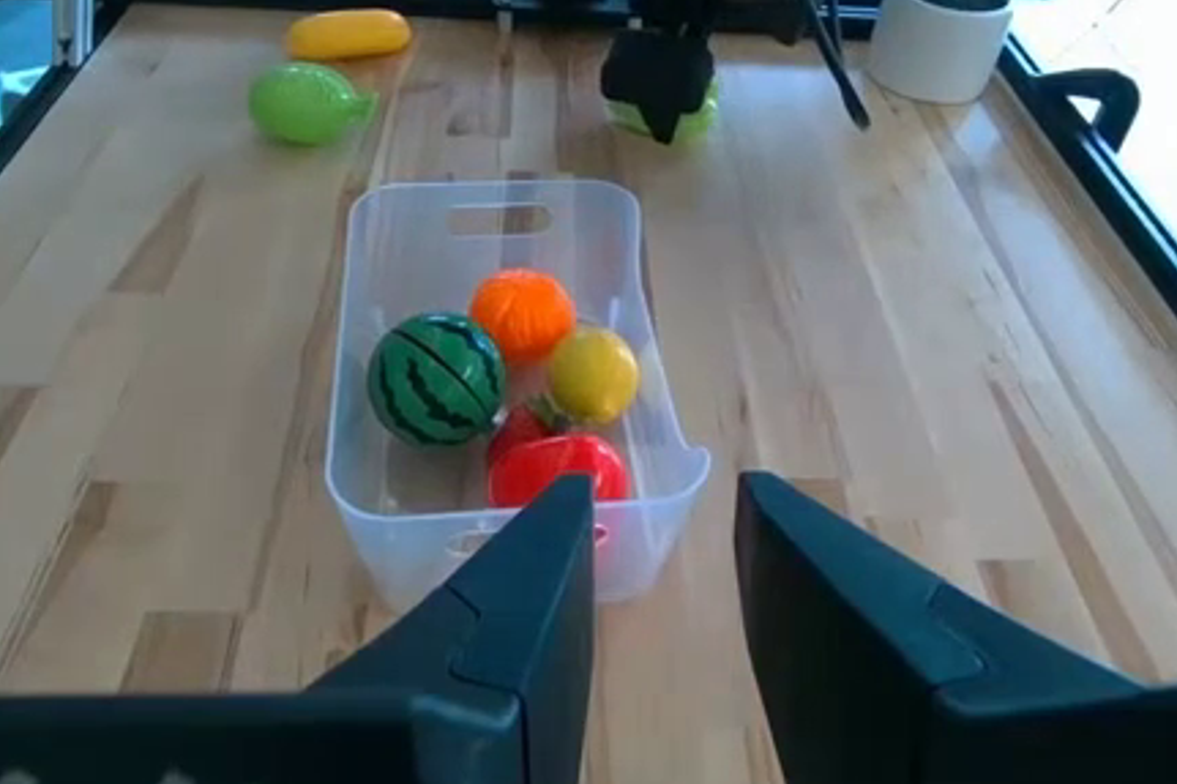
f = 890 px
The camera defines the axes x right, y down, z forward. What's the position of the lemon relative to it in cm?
(0.4, 0.6, 40.4)
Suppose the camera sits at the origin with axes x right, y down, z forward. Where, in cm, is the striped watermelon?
(-6.6, 0.9, 38.7)
